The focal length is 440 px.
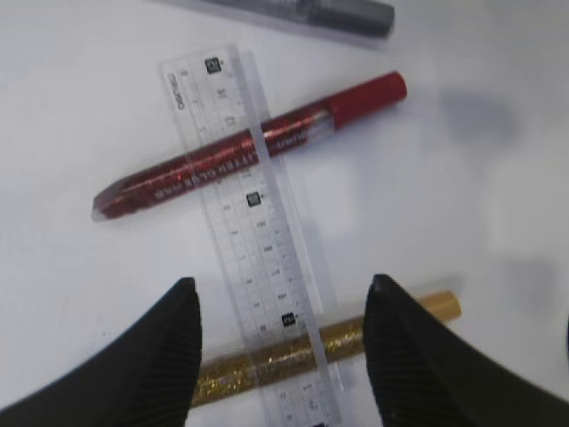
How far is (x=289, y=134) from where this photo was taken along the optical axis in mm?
169

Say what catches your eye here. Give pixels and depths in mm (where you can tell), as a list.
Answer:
- gold glitter glue pen [302,351]: 186 mm
- red glitter glue pen [250,147]: 167 mm
- clear ruler [259,231]

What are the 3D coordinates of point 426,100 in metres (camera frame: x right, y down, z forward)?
(0.060, -0.042, 0.189)

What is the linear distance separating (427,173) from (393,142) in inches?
0.84

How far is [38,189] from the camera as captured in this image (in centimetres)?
16.7

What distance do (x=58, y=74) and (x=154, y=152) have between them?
44mm

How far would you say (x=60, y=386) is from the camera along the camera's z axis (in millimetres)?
71

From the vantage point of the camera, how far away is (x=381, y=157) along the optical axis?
189 mm

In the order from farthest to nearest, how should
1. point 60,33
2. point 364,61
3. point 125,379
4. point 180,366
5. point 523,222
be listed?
point 523,222, point 364,61, point 60,33, point 180,366, point 125,379

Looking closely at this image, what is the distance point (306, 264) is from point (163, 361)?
108mm

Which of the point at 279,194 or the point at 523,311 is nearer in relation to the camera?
the point at 279,194

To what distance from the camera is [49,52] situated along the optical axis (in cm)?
16.2

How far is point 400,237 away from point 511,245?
0.182 ft

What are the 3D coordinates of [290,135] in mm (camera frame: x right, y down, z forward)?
(1, -24, 169)

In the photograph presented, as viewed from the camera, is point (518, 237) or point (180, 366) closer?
point (180, 366)

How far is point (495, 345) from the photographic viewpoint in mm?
211

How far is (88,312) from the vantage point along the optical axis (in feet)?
0.579

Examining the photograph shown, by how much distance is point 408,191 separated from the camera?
7.60 inches
